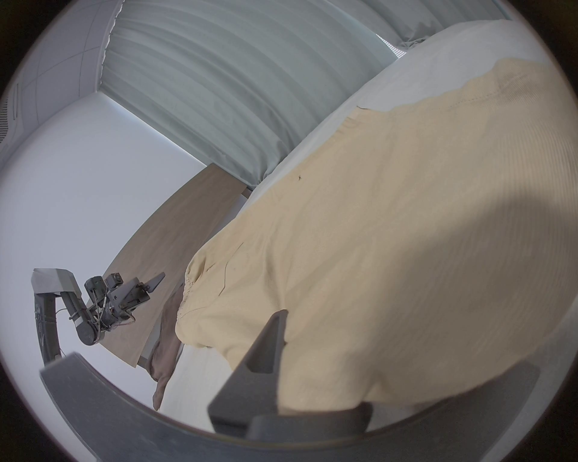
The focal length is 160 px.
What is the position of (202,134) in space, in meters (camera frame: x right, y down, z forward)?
(-0.706, -0.799, 1.053)

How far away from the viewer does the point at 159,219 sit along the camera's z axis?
81.3 centimetres

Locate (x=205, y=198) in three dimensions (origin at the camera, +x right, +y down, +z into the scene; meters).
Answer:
(-0.621, -0.251, 1.076)

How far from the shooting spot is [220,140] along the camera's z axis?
43.01 inches

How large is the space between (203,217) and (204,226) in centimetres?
6.5

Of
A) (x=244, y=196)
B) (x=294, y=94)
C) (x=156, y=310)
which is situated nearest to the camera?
(x=156, y=310)

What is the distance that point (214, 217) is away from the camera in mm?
1057

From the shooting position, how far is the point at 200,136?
1.07 m

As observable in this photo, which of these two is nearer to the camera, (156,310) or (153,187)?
(156,310)

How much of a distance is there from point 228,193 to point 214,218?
26.6 cm

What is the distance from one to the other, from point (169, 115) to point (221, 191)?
0.86 meters

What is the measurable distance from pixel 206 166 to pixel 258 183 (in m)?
0.52

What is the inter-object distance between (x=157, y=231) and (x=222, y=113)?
0.93 m

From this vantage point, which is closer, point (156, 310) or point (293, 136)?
point (156, 310)

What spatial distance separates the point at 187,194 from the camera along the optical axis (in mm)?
998

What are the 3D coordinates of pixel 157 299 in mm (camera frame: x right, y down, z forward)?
(-693, 361, 633)

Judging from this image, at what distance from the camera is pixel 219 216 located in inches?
42.35

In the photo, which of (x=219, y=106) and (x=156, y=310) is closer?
(x=156, y=310)

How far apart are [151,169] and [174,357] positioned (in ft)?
4.33

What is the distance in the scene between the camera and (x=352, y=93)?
2.240 ft

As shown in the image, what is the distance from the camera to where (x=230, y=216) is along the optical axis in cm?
113.5

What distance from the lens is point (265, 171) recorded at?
123.3cm

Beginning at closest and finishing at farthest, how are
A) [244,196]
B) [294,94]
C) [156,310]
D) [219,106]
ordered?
[156,310], [294,94], [219,106], [244,196]
